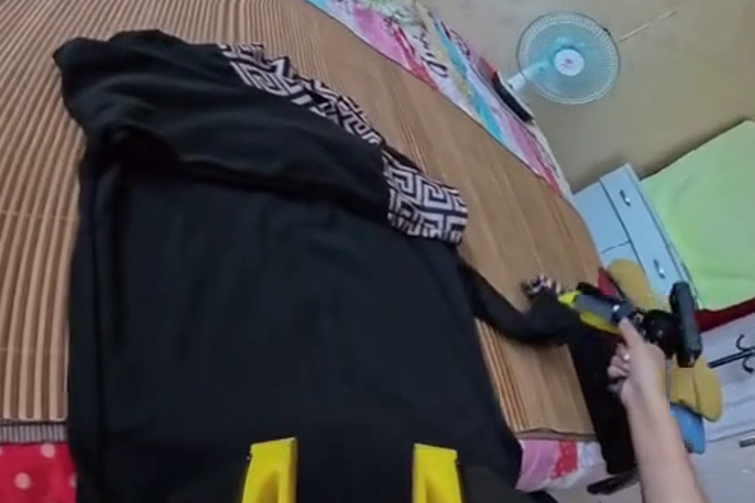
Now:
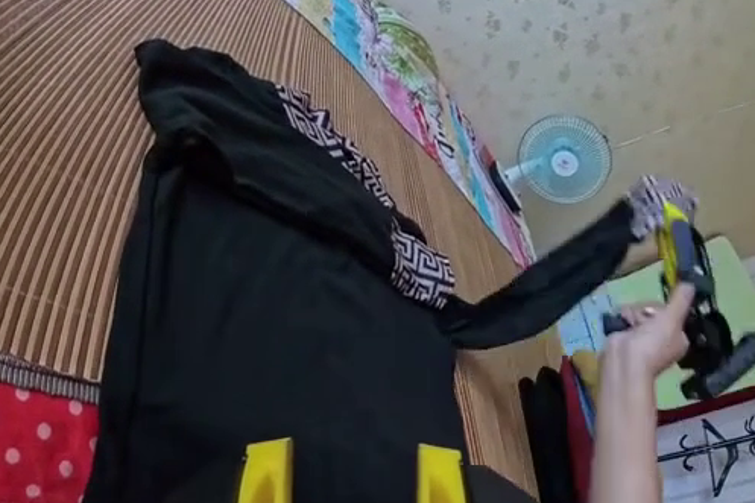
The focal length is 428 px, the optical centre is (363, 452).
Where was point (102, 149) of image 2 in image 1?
[34, 172]
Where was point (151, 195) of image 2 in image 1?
[90, 203]
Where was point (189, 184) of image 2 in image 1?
[131, 179]
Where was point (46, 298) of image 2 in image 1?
[1, 346]
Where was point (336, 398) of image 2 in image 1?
[336, 369]
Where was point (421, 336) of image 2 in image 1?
[434, 275]
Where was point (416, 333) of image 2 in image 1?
[428, 273]
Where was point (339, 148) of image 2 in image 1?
[306, 93]
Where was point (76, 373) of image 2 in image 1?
[42, 415]
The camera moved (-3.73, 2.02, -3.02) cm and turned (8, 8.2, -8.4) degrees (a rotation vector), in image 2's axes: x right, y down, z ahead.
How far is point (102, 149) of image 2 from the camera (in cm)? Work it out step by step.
In image 1: (34, 172)
Lens distortion: too large to triangulate
Depth by eye ≈ 22.4 cm
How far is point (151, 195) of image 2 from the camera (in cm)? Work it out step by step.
In image 1: (90, 203)
Lens distortion: too large to triangulate
Depth by eye ≈ 24.0 cm
